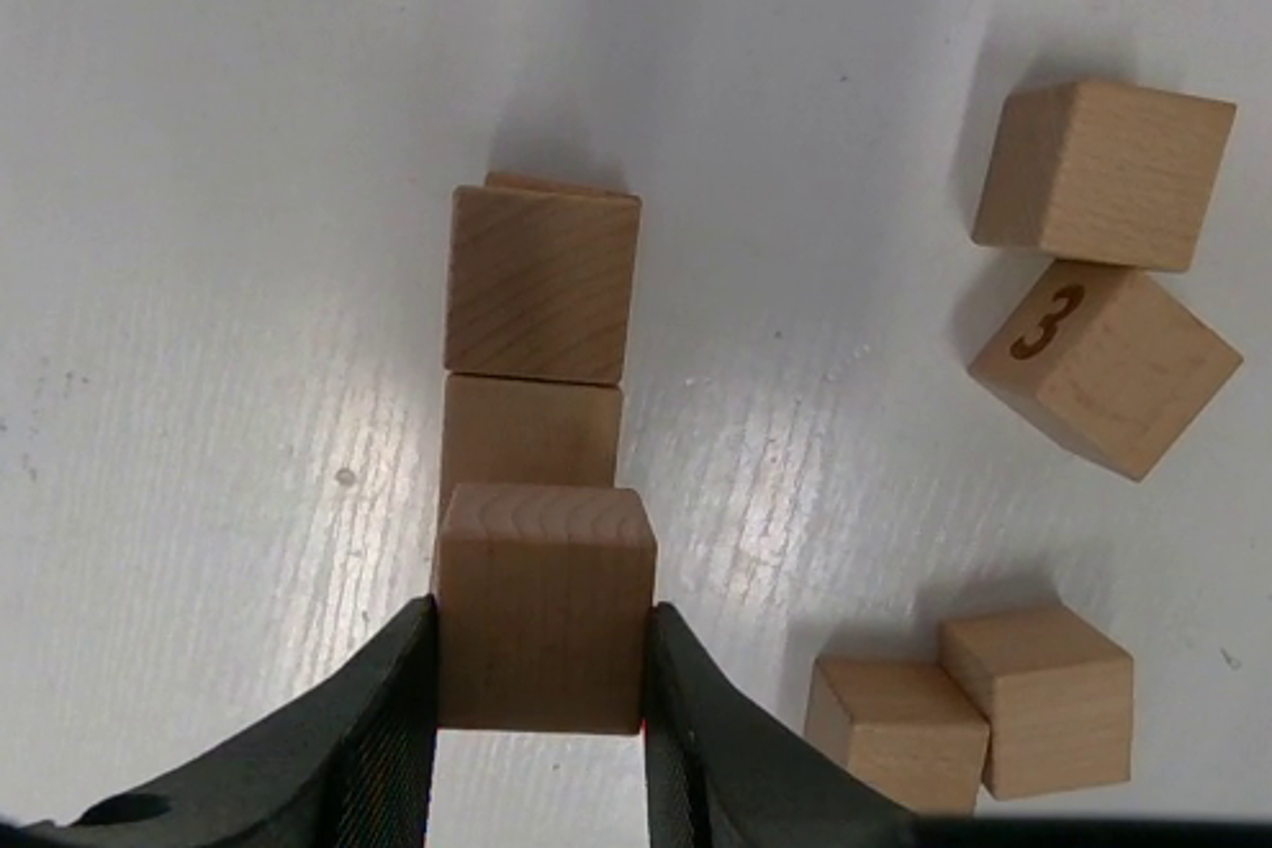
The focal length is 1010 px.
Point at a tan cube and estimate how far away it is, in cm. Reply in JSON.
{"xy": [1052, 684], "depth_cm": 20.3}
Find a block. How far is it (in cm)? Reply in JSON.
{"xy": [1103, 170], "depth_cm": 17.6}
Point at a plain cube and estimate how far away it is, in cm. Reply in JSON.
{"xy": [898, 723], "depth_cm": 20.5}
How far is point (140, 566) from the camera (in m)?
0.220
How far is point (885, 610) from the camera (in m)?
0.229
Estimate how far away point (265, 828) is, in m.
0.066
